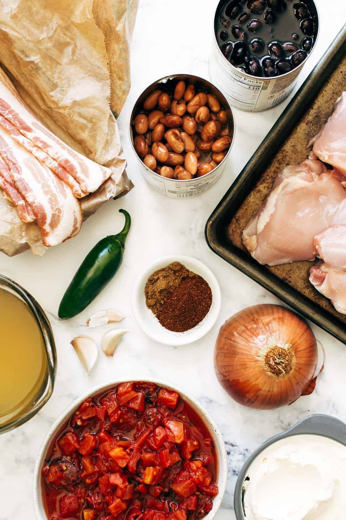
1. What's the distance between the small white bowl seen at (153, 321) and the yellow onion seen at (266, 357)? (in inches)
around 3.7 inches
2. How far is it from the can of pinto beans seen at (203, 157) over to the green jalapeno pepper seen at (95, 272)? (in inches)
around 4.8 inches
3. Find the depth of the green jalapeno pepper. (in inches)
around 20.6 inches
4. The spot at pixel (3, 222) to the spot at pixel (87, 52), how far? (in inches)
around 5.4 inches
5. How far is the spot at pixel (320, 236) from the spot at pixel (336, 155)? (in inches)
around 2.4 inches
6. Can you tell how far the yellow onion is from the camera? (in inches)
around 19.4 inches
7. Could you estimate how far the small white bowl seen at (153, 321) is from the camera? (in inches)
around 20.9 inches
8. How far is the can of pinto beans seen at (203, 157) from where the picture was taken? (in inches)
around 20.4 inches
